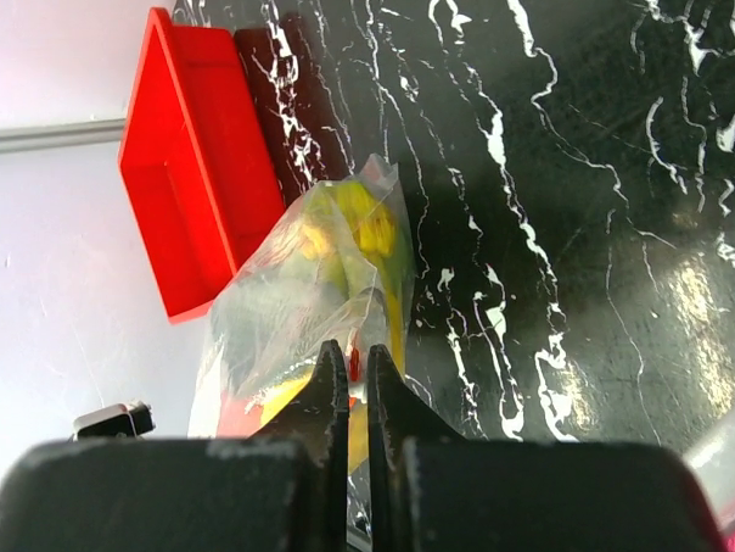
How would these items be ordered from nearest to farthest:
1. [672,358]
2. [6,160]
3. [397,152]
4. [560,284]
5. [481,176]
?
[672,358] → [560,284] → [481,176] → [397,152] → [6,160]

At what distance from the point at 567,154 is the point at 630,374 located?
0.379 feet

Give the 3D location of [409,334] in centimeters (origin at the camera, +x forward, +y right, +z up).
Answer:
(38.5, 3.4, -4.7)

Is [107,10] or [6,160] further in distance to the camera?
[6,160]

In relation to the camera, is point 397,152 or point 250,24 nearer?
point 397,152

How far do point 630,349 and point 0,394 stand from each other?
889 mm

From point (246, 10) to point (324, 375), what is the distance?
463mm

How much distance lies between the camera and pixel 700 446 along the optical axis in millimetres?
218

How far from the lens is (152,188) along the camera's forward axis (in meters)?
0.817

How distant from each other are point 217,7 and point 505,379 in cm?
48.0

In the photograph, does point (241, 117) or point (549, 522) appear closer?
point (549, 522)

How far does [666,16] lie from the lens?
0.189 metres

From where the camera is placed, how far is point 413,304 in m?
0.371

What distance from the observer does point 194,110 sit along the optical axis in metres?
0.449

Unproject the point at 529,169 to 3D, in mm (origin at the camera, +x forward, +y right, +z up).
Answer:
(256, 87, 57)

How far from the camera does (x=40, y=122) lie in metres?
0.793

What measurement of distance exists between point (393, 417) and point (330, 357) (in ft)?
0.139

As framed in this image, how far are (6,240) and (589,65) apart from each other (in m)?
0.886

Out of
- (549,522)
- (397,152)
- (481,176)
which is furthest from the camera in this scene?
(397,152)

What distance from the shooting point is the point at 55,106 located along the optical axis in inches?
29.95

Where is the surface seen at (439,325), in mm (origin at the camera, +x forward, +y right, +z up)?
(352, 53, -37)

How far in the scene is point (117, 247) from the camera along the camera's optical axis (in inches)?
33.67

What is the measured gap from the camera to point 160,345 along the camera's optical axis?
0.873 m
